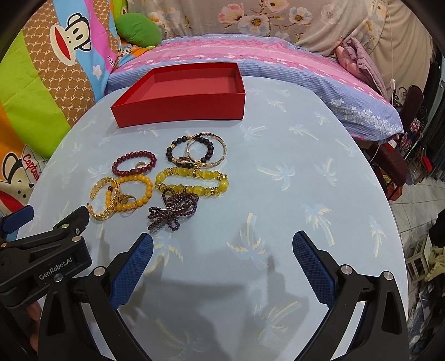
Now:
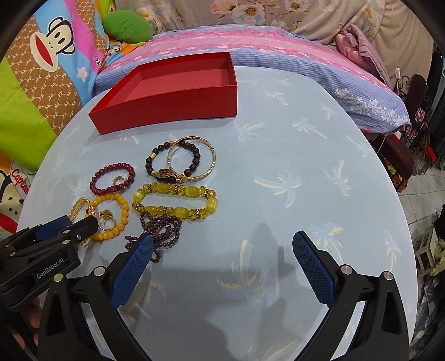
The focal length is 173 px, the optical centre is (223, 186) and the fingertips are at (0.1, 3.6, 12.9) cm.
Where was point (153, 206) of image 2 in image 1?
[174, 185]
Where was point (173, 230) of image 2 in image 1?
[192, 203]
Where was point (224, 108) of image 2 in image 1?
[232, 112]
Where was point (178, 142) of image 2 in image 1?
[194, 137]
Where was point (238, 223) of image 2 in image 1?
[244, 199]
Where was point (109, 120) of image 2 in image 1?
[128, 115]
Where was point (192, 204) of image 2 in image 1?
[206, 184]
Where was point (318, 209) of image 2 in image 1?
[309, 193]
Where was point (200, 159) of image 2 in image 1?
[213, 150]
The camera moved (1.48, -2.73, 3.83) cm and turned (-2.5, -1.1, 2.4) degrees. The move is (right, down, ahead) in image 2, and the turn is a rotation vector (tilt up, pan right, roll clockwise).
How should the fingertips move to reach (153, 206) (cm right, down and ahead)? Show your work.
Same point in image 1: (174, 185)
Lens distortion: small
With the camera's turn undone = (174, 185) rotated by (2.5, 1.1, -2.4) degrees = (177, 179)
Shift in y = 179 − 206 = -27 px
Pixels from centre = 179 − 186 = -7 px
Depth = (focal length × move down − pixels from centre × move ahead) ÷ shift = (173 × (-2.73) − (-7) × 3.83) ÷ (-27) = (-472.29 − (-26.81)) ÷ (-27) = -445.48 ÷ (-27) = 16.5 cm
Right of the camera ≈ -7.1 cm
Down from the camera ≈ 2.0 cm
From the fingertips = (right, down, depth) − fingertips = (-7.1, 2.0, 16.5) − (0.1, 3.6, 12.9) = (-7.2, -1.6, 3.6) cm
If I closed now, would that point be between the fingertips? no
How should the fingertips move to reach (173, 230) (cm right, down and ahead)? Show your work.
Same point in image 1: (192, 203)
Lens distortion: too large to triangulate
Estimated depth ≈ 14.1 cm
Right of the camera ≈ -4.3 cm
Down from the camera ≈ 3.7 cm
From the fingertips = (right, down, depth) − fingertips = (-4.3, 3.7, 14.1) − (0.1, 3.6, 12.9) = (-4.4, 0.1, 1.2) cm
If I closed now, would that point be between the fingertips? maybe
